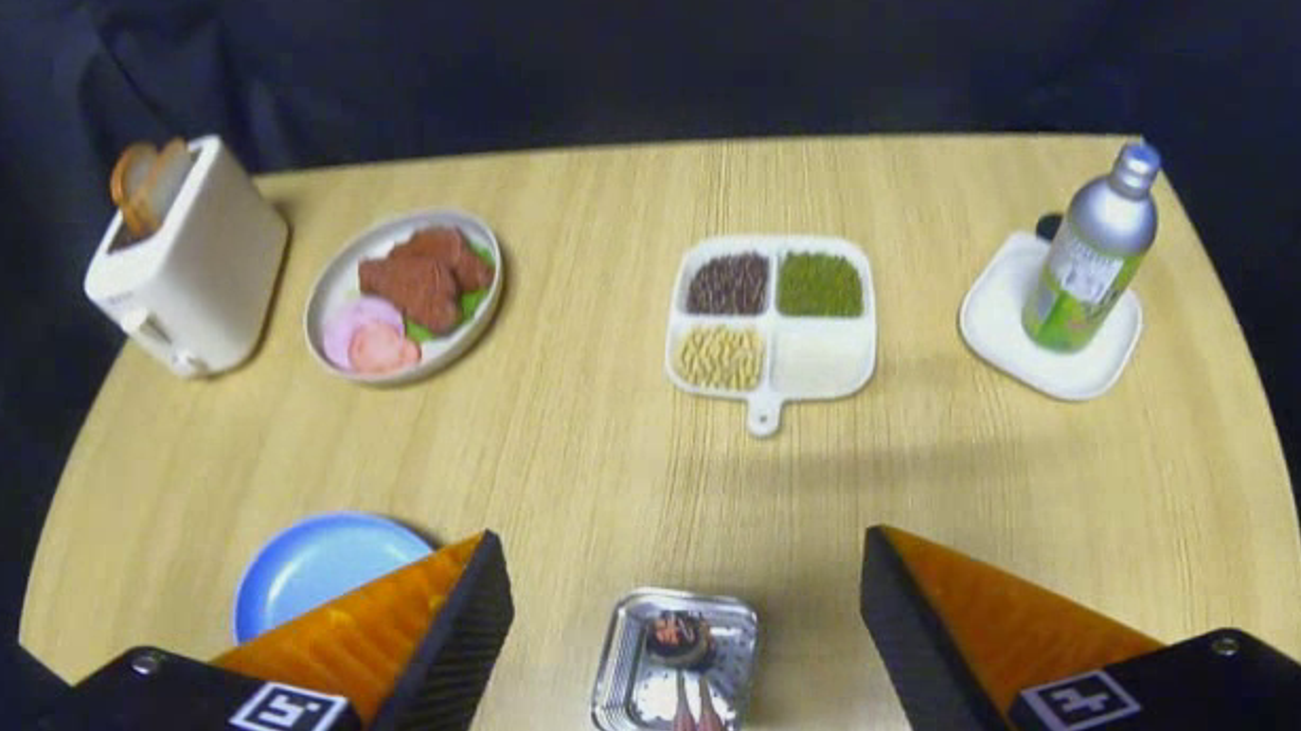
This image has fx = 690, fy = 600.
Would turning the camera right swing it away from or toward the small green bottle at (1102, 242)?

toward

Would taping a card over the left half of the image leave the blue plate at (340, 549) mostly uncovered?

no

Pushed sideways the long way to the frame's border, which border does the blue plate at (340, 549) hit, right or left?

right

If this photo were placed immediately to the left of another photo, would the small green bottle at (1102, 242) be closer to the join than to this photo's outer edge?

yes

